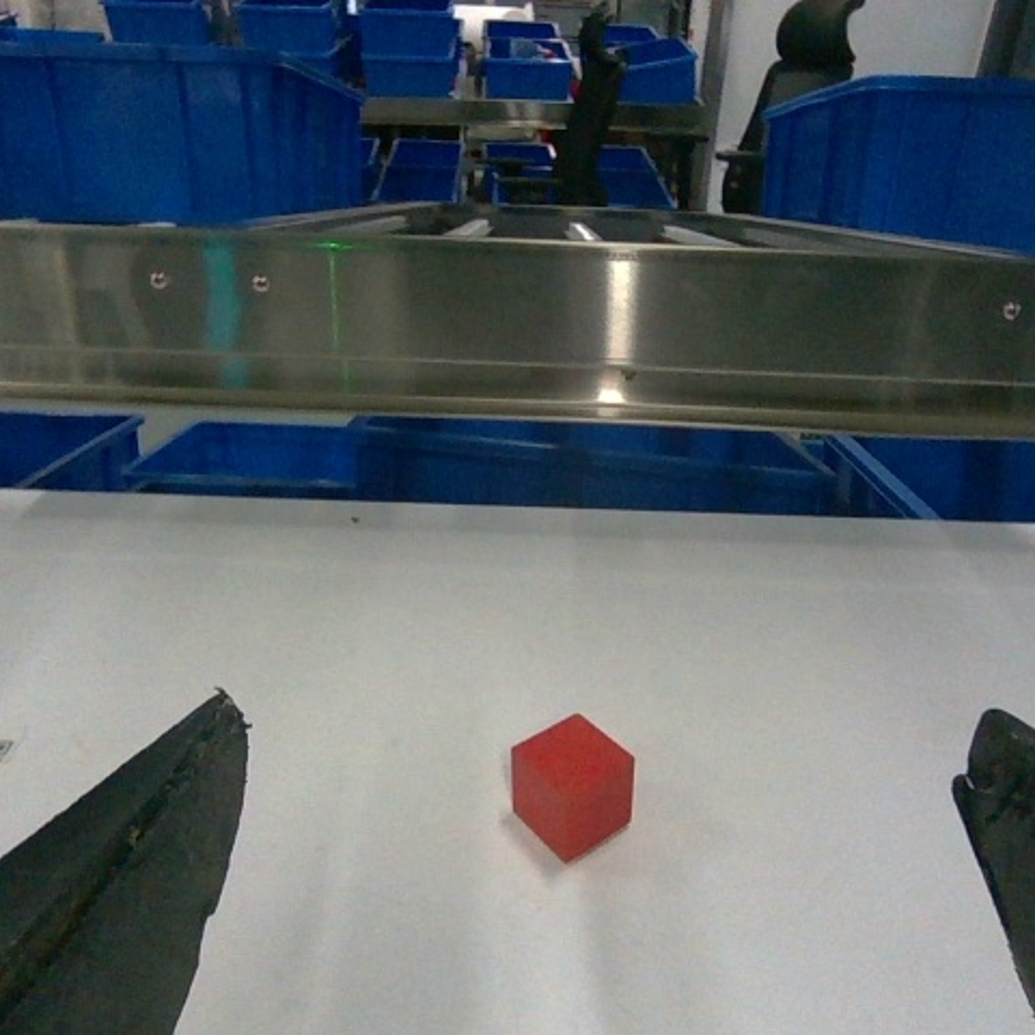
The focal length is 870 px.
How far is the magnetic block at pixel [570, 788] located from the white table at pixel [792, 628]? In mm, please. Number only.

205

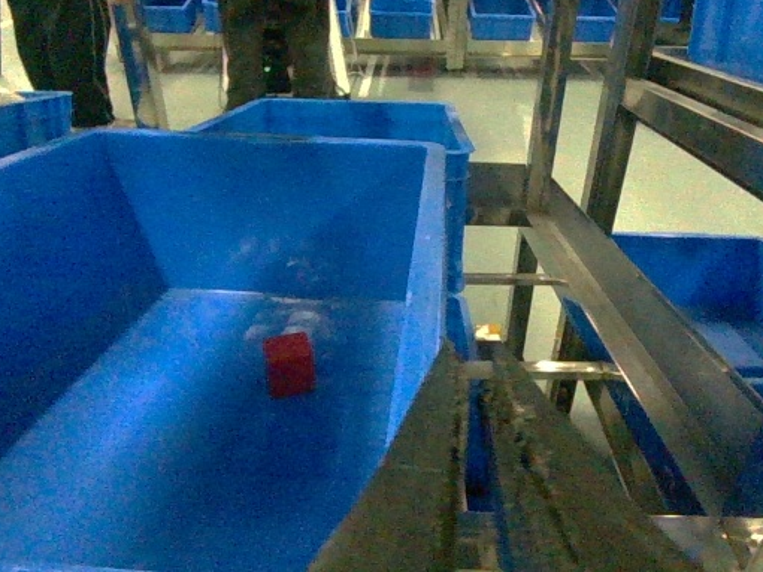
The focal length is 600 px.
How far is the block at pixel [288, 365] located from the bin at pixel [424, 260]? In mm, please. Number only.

213

